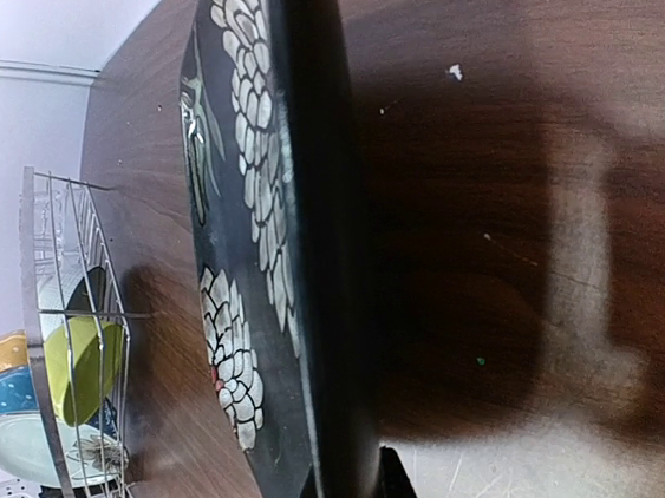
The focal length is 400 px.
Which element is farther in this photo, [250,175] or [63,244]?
[63,244]

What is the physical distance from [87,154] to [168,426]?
50.8cm

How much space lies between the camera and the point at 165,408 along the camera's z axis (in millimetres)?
320

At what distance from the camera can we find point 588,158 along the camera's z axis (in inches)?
3.48

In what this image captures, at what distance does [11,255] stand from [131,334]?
19.98 inches

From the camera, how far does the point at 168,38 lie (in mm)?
309

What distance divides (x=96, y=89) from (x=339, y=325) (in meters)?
0.742

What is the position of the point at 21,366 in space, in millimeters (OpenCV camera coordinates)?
(-368, 136, 361)

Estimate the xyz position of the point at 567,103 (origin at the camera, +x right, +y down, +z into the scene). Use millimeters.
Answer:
(64, -40, 91)

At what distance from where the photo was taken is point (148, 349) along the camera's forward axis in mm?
342

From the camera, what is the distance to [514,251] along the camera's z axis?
105 mm

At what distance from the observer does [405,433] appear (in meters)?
0.134

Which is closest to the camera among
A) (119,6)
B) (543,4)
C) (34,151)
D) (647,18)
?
(647,18)

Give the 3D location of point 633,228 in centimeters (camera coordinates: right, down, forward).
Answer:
(7.5, -0.5, 8.0)

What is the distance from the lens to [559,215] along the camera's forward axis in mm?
95

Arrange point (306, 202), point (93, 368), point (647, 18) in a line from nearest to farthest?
point (306, 202)
point (647, 18)
point (93, 368)

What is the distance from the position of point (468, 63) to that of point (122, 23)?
548 millimetres

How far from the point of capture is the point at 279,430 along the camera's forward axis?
0.358ft

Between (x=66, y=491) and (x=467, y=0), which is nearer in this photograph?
(x=467, y=0)

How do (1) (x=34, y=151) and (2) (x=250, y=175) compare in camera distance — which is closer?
(2) (x=250, y=175)

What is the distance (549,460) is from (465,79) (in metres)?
0.120

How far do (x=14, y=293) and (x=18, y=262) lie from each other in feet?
0.208

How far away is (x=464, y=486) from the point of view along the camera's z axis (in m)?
0.115
